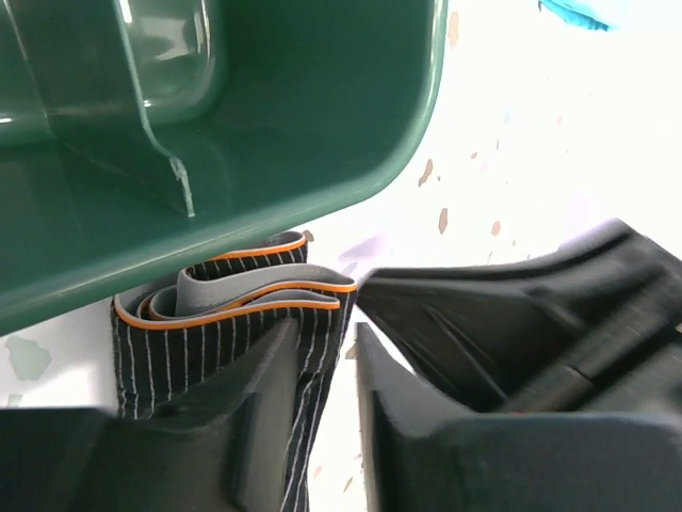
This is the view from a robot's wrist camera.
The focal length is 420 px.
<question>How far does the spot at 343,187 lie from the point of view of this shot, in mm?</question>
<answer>Approximately 87 mm.</answer>
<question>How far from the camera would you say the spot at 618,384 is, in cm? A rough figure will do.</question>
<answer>15 cm from the camera.</answer>
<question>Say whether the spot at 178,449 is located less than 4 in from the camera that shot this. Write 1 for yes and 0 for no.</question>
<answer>1</answer>
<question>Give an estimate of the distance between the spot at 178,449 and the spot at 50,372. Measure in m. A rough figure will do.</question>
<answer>Approximately 0.12 m.</answer>
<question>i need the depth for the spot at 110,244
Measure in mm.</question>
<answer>Roughly 60 mm from the viewpoint.</answer>
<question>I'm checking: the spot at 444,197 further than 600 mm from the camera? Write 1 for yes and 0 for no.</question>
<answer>0</answer>
